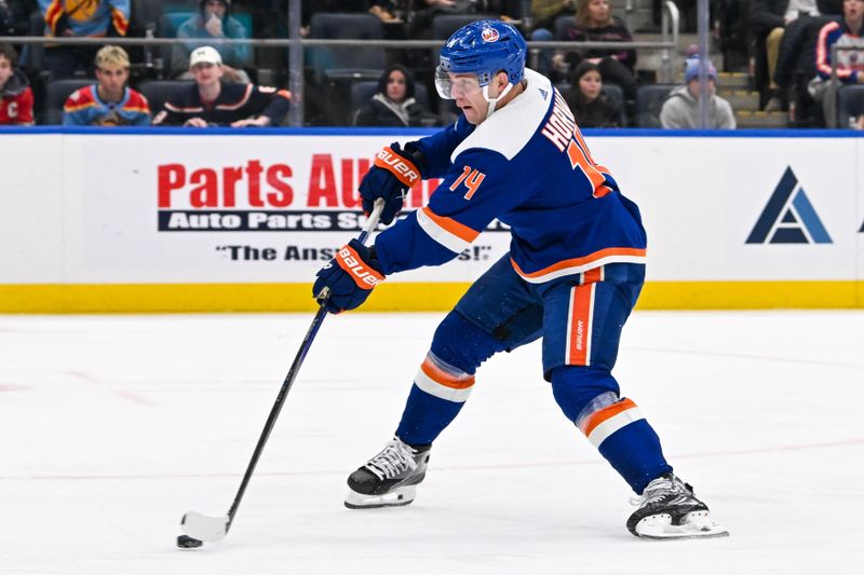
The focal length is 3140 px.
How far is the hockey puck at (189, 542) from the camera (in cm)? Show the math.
Edges: (176, 541), (203, 543)
Actual size: about 5.3 cm
Apparent size = sqrt((203 - 176)^2 + (543 - 541)^2) = 27 px
Distance = focal length * actual size / apparent size = 3140 * 5.3 / 27 = 616.4 cm
